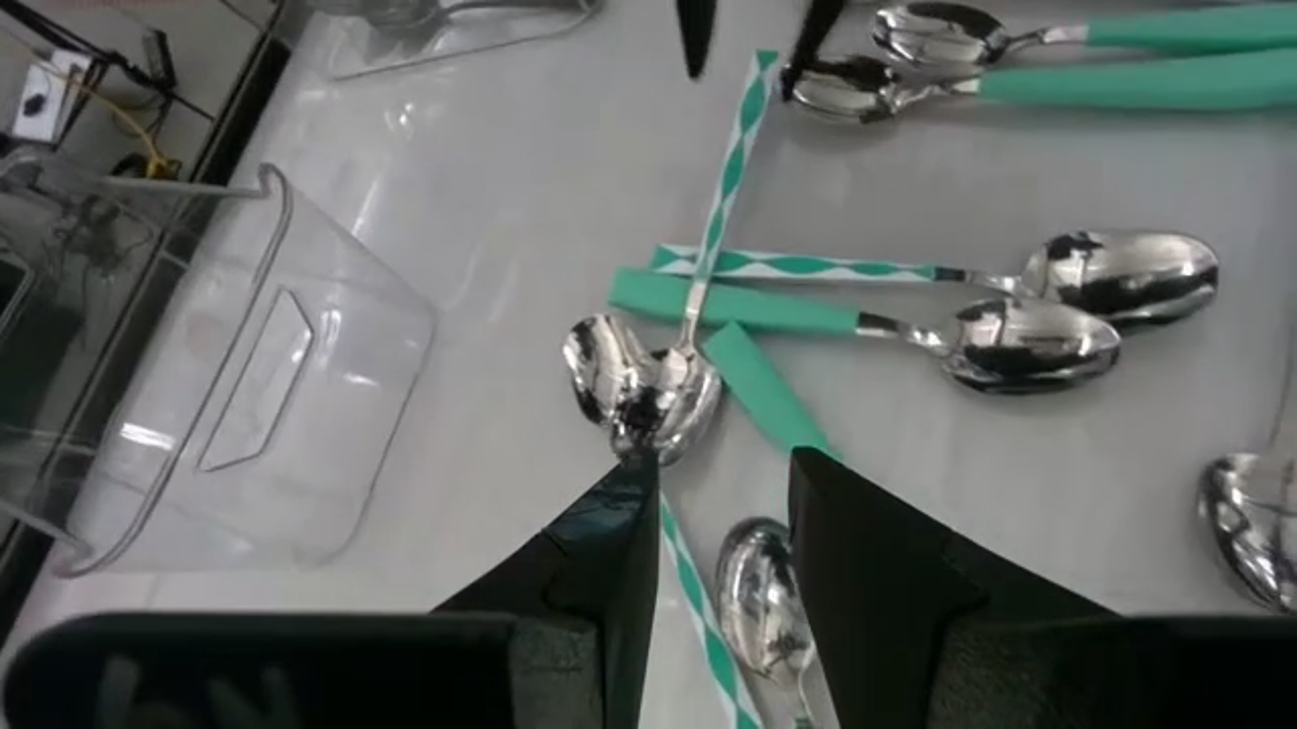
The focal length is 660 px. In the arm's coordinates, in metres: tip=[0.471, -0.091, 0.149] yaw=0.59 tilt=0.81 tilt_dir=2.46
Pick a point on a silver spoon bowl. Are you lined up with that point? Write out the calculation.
Silver spoon bowl: pixel (754, 588)
Spot straight below the gripper: (807, 578)
Error right in the picture ≈ -0.018 m
Error up in the picture ≈ -0.004 m
Picture right, in the arm's axes = (cos(yaw), sin(yaw)) = (cos(0.59), sin(0.59)) = (0.831, 0.556)
Picture up, in the arm's axes = (-sin(yaw), cos(yaw)) = (-0.556, 0.831)
Move = error right * picture right + error up * picture up = -0.018 * (0.831, 0.556) + (-0.004) * (-0.556, 0.831) = (-0.013, -0.013) m
Goal = tip + move = (0.471, -0.091) + (-0.013, -0.013) = (0.458, -0.104) m
Distance to move = sqrt((-0.013)^2 + (-0.013)^2) = 0.018 m
Lined up (within 0.02 m)? 0.018 < 0.02, so yes
